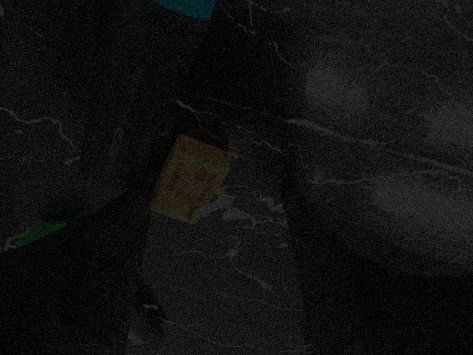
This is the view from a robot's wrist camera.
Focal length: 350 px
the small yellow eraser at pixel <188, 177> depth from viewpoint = 13 cm.
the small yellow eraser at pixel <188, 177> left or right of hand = Left.
